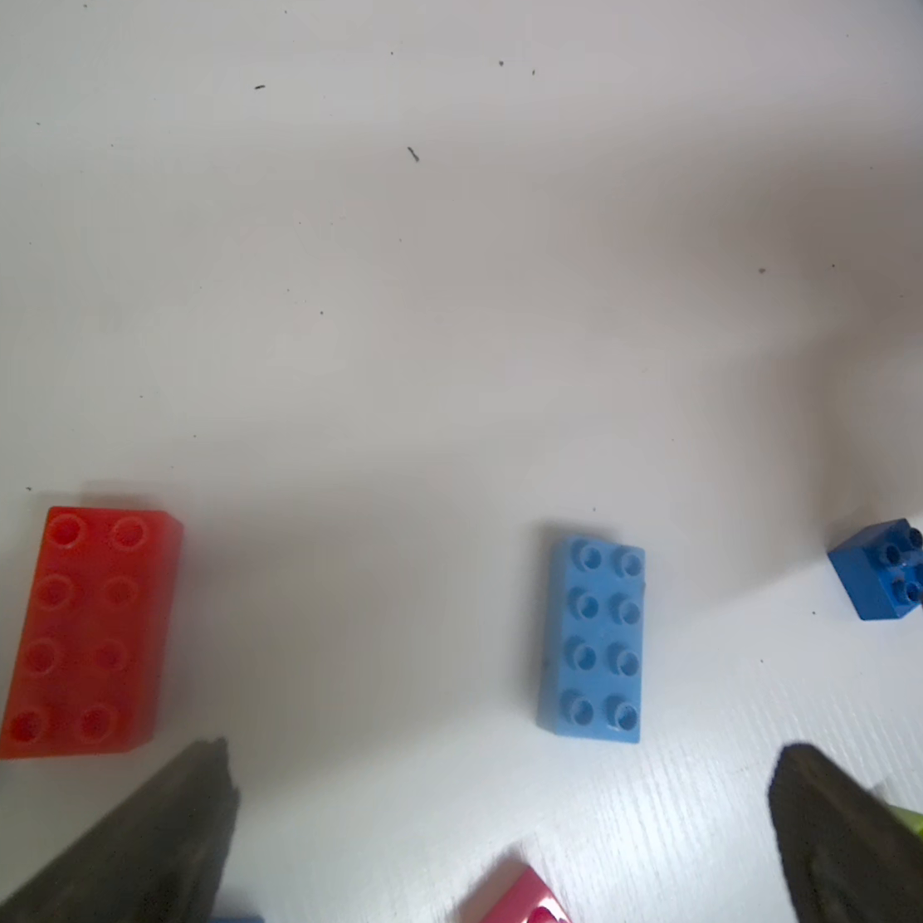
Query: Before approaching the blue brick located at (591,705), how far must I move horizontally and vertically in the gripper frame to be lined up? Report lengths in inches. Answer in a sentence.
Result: Shift 1.2 inches right and 2.6 inches down.
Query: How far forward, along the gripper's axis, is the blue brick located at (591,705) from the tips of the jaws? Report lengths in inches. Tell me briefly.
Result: Around 2.7 inches forward.
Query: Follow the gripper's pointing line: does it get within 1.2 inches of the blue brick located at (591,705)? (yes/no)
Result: No
